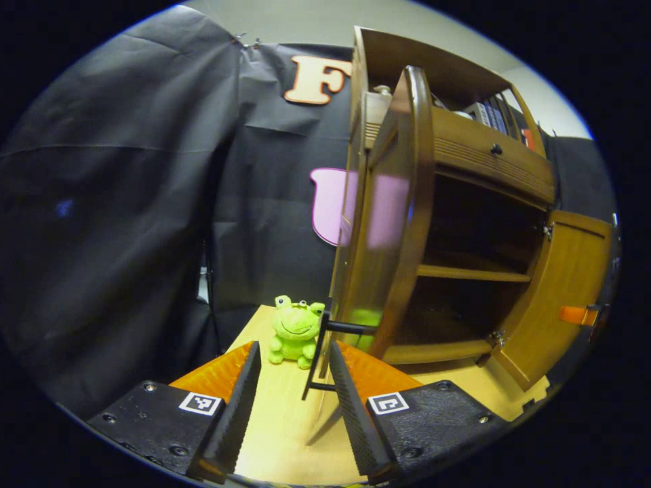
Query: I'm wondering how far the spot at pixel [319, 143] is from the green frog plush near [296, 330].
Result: Approximately 0.659 m
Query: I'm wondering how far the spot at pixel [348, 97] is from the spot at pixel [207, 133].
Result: Approximately 0.530 m
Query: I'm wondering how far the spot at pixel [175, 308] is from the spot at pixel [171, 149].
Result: Approximately 0.477 m
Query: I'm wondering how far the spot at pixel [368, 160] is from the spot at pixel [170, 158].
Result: Approximately 0.414 m
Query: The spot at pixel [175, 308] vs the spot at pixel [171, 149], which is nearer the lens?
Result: The spot at pixel [171, 149]
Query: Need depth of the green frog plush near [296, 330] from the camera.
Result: Approximately 0.479 m
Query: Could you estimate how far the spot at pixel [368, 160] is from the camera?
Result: Approximately 0.341 m
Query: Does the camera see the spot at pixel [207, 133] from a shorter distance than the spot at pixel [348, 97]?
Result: Yes
